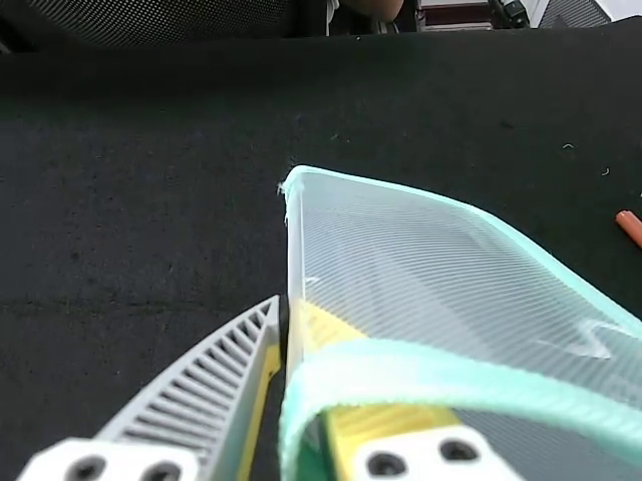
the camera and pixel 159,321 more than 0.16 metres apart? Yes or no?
Yes
